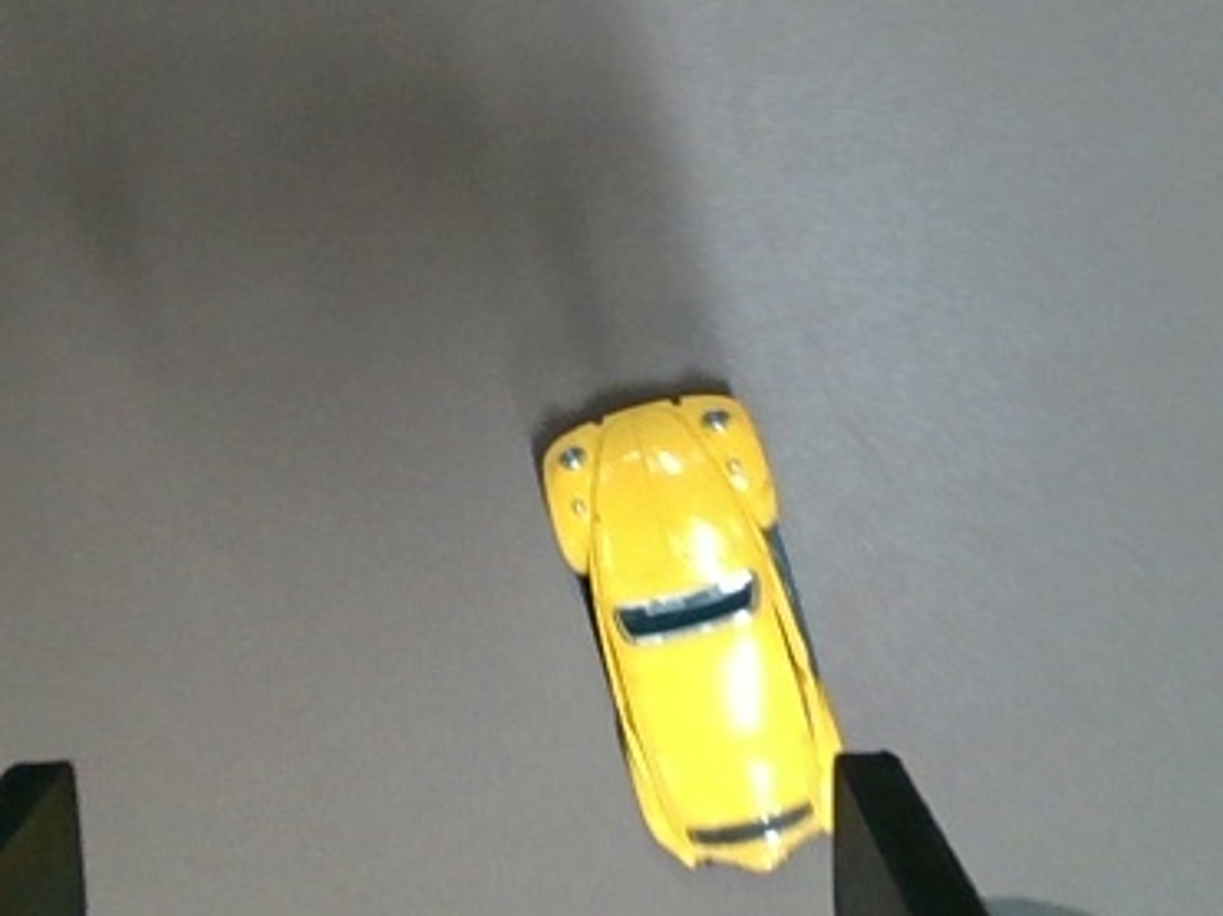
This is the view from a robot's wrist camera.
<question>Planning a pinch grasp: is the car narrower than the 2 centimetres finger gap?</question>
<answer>nope</answer>
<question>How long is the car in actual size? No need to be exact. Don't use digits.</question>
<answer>ten centimetres</answer>
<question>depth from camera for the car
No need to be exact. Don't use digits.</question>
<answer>twenty-five centimetres</answer>
